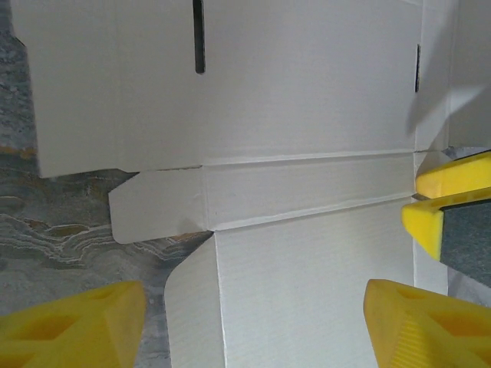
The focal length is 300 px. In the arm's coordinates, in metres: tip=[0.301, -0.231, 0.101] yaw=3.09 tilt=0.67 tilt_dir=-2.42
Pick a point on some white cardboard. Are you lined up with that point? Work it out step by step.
White cardboard: at (290, 277)
Going straight down, the gripper lands at: (178, 247)
Offset right in the image ≈ 0.078 m
Offset up in the image ≈ -0.029 m
Image right, in the arm's axes = (cos(yaw), sin(yaw)) = (cos(3.09), sin(3.09)) = (-0.999, 0.052)
Image up, in the arm's axes = (-sin(yaw), cos(yaw)) = (-0.052, -0.999)
Move = offset right · image right + offset up · image up = 0.078 · (-0.999, 0.052) + (-0.029) · (-0.052, -0.999) = (-0.076, 0.033) m
Goal = tip + move = (0.301, -0.231) + (-0.076, 0.033) = (0.225, -0.198) m
Distance to move = √((-0.076)² + 0.033²) = 0.083 m
Lined up (within 0.02 m)? 0.083 ≥ 0.02, so no
